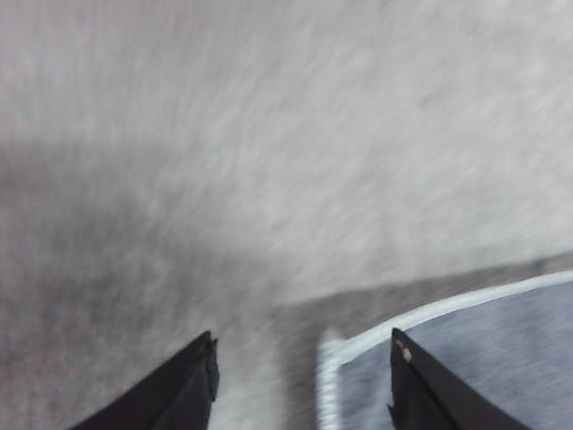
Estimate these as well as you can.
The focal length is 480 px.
(1) Measured from the camera, is the surface at (245, 60) farther than the surface at (531, 38)?
Solution: No.
(2) Find the distance between the surface at (228, 64) and the camera.
Solution: 15.5 centimeters.
(3) How do the surface at (338, 423) and the surface at (562, 145) compare, which is closer to the camera?
Solution: The surface at (338, 423).
(4) dist the surface at (245, 60) to the surface at (254, 111)?
Solution: 1.7 centimeters.
(5) What is the distance between the camera and the surface at (254, 111)?
Solution: 15.7 centimeters.
